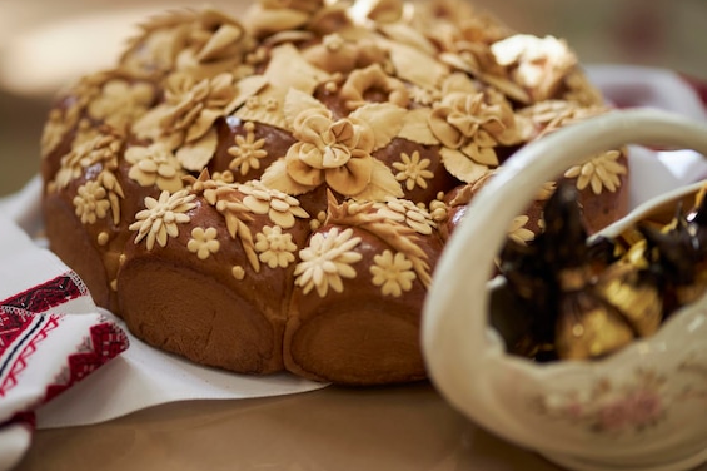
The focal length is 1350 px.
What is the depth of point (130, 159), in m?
0.67
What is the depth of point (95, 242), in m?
0.67
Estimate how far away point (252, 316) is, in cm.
61.6
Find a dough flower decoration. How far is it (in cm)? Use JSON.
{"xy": [337, 149], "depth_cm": 63.4}
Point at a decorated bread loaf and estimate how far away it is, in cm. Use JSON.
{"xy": [302, 170], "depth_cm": 63.6}
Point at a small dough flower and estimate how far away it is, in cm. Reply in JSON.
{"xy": [327, 261], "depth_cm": 60.1}
